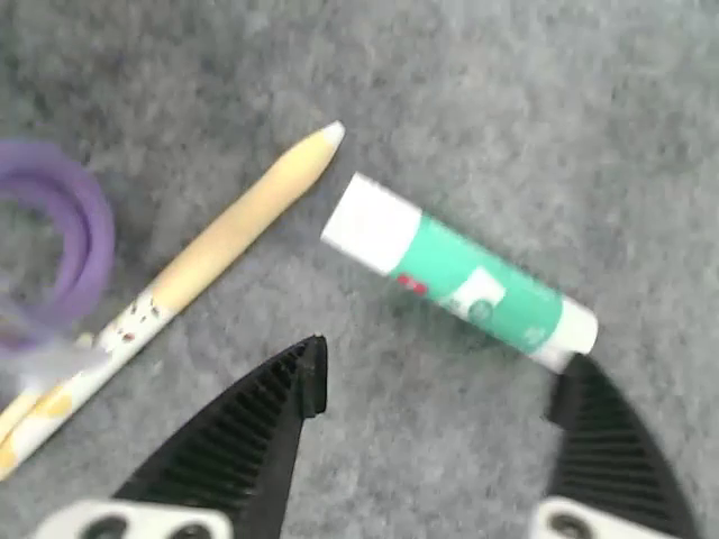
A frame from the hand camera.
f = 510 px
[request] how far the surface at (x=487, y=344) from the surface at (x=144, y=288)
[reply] about 10.7 centimetres
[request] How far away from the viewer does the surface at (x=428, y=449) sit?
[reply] about 16.6 centimetres
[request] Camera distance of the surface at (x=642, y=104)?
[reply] about 16.2 centimetres
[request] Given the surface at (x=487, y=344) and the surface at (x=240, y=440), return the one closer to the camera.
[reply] the surface at (x=240, y=440)
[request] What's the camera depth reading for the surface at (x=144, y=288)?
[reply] about 15.1 centimetres
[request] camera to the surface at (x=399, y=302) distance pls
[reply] about 16.0 centimetres
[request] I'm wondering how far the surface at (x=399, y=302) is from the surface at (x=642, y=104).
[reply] about 9.9 centimetres
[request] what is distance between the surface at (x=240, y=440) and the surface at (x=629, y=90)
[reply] about 15.4 centimetres
